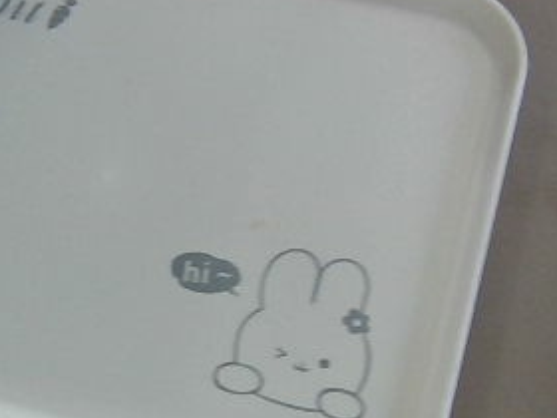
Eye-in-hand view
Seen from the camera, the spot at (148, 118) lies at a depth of 388 millimeters.
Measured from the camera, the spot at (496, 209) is 383 millimeters away.
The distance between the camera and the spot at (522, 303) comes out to 372 millimeters.
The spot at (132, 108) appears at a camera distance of 389 millimeters.
